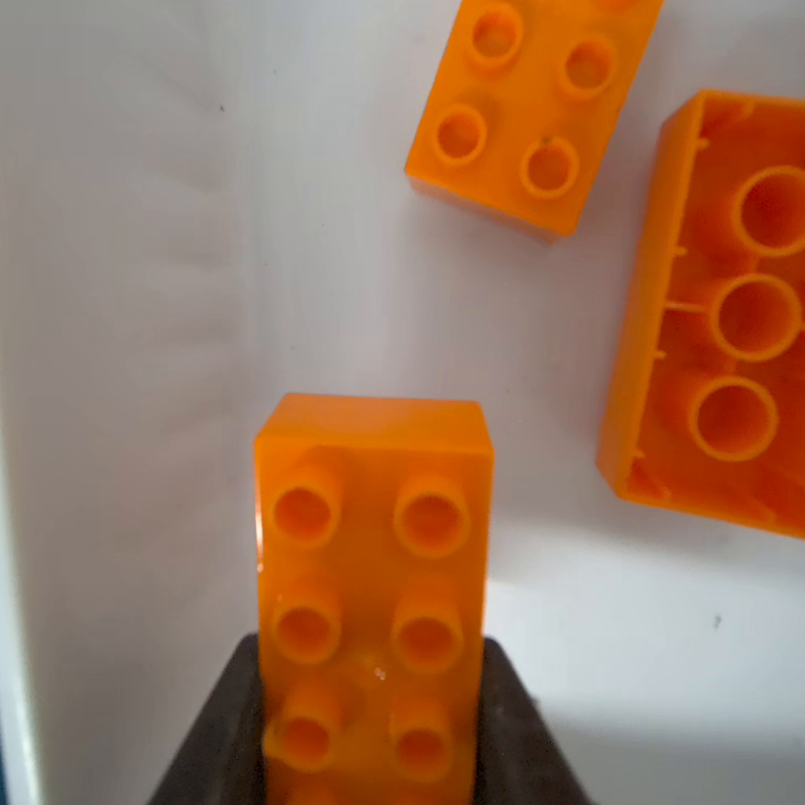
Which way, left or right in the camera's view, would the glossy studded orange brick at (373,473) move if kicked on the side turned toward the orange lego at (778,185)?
left

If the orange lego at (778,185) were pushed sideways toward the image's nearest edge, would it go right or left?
right

